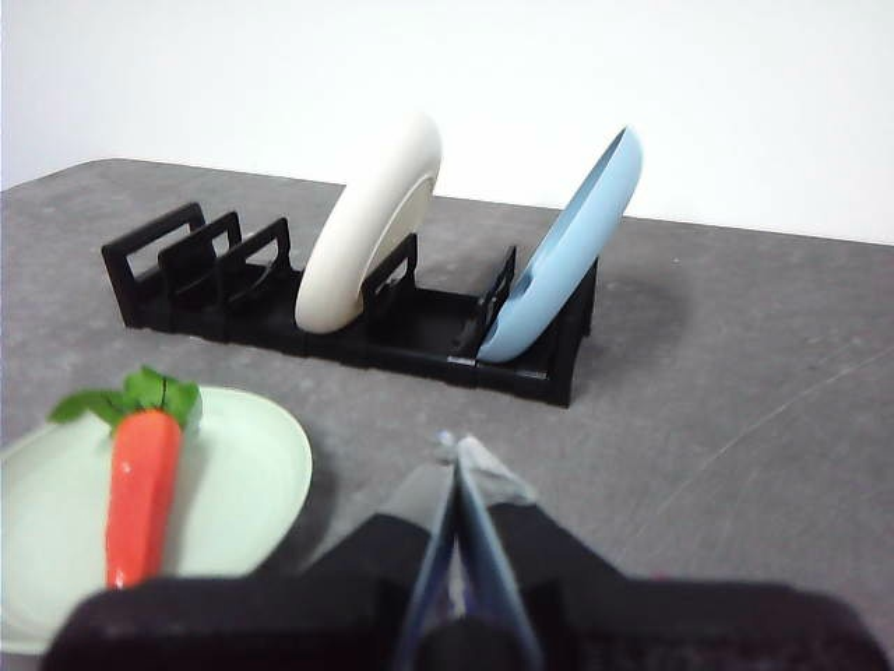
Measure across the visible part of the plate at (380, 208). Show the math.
True size: about 17.9 cm
Edges: (304, 328), (434, 124)
Apparent size = sqrt((434 - 304)^2 + (328 - 124)^2) = 242 px
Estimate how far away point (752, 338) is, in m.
0.533
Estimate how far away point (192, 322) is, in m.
0.538
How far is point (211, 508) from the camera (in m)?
0.380
